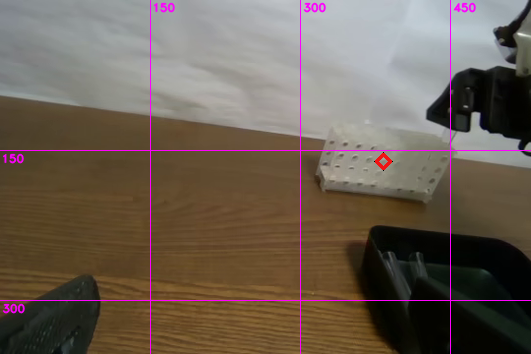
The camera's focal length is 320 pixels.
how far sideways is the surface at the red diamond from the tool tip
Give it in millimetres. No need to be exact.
180 millimeters right
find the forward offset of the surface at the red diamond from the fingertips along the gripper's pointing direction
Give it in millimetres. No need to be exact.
360 millimeters
